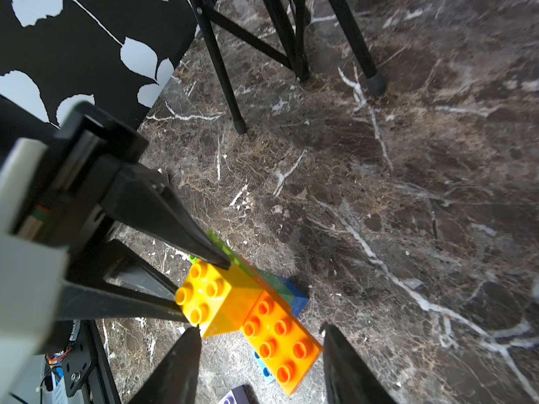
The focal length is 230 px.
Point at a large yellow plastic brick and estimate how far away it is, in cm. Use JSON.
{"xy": [216, 296], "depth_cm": 12.7}
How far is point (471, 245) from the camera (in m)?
0.187
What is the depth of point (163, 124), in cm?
52.9
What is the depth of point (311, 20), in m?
0.384
